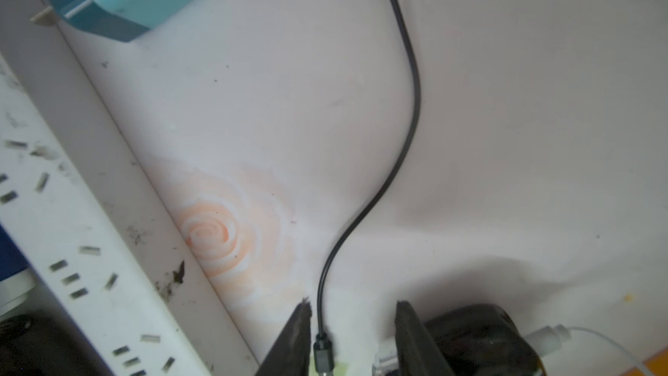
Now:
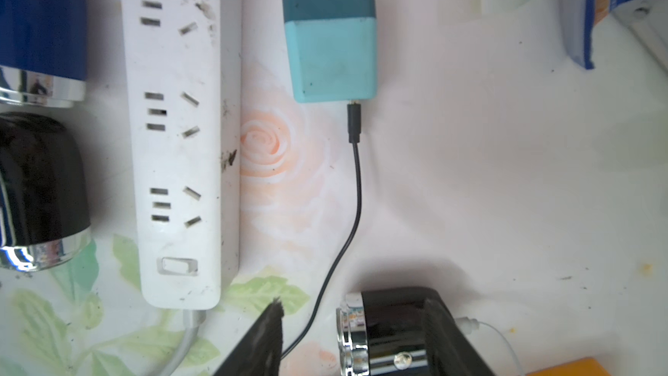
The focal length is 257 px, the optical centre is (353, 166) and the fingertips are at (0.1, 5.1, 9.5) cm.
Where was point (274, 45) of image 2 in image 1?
[161, 130]
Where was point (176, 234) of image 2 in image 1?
out of view
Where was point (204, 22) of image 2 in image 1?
[51, 166]
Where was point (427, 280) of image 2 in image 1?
[472, 292]
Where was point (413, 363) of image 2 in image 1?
out of view
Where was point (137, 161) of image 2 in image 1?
[86, 331]
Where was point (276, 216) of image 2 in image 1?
[266, 300]
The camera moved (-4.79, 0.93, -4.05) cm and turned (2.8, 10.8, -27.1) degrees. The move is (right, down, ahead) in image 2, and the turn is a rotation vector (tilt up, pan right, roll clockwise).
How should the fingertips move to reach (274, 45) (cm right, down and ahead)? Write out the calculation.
Match in image 1: (161, 130)
Lens distortion: small
Without the rotation = (161, 130) rotated by (-2.8, -10.8, 27.1) degrees = (122, 29)
Parallax in x = 122 - 274 = -152 px
Pixels from centre = 122 - 353 = -231 px
Depth = (focal length × move right - pixels from centre × move ahead) / parallax = (257 × (-4.79) - (-231) × (-4.05)) / (-152) = (-1231.03 - 935.55) / (-152) = -2166.58 / (-152) = 14.3 cm
Right of the camera ≈ -4.4 cm
Down from the camera ≈ -6.3 cm
Offset = (right, down, depth) - fingertips = (-4.4, -6.3, 14.3) - (0.1, 5.1, 9.5) = (-4.5, -11.4, 4.8) cm
Between the fingers? no
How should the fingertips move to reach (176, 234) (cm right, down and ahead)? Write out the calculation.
Match in image 1: out of view, so can't triangulate
Depth by eye ≈ 13.1 cm
Right of the camera ≈ -9.0 cm
Down from the camera ≈ 3.2 cm
Offset = (right, down, depth) - fingertips = (-9.0, 3.2, 13.1) - (0.1, 5.1, 9.5) = (-9.1, -1.9, 3.6) cm
Between the fingers? no
